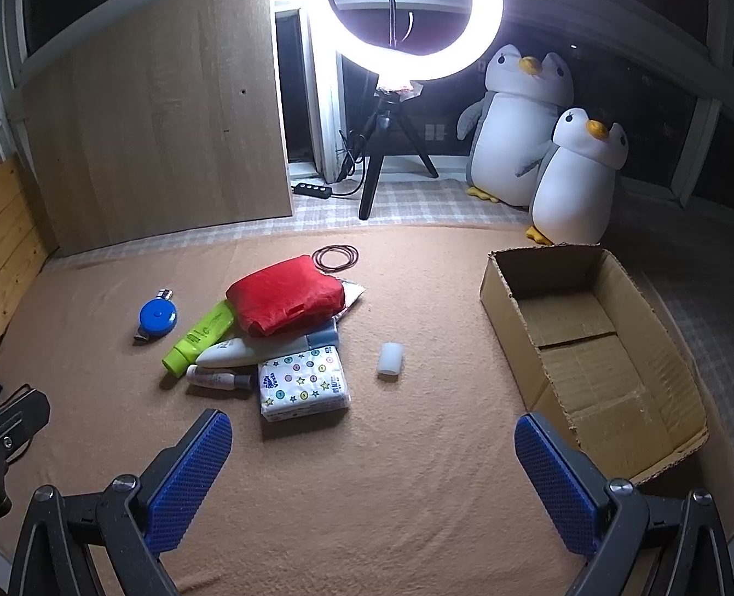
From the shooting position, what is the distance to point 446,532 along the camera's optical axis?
20.7cm

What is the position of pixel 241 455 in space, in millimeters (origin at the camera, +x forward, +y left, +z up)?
(257, 110, -136)

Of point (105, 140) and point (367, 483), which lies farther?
point (105, 140)

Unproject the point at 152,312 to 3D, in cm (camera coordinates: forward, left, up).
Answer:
(35.1, 26.0, -1.5)

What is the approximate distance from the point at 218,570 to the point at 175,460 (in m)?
0.21

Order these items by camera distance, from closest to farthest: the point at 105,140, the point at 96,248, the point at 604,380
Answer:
the point at 604,380
the point at 105,140
the point at 96,248

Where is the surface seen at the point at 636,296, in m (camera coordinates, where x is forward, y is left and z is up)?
(0.287, -0.298, 0.006)

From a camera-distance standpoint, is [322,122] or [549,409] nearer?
[549,409]

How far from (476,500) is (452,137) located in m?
0.59

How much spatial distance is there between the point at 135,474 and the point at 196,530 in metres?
0.09

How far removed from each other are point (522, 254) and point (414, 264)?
0.444 ft

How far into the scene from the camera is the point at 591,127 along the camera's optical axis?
0.992ft

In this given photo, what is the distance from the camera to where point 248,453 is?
0.26 metres

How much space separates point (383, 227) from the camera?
469 millimetres

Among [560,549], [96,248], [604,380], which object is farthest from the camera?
[96,248]

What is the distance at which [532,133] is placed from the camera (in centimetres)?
40.7

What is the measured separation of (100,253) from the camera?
498 mm

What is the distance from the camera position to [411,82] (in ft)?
1.27

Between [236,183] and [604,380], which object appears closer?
[604,380]

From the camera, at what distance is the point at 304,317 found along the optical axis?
0.30 m

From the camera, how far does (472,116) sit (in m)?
0.48

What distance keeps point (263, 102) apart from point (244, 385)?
0.38 metres

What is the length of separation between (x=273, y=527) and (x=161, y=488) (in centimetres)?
20.3
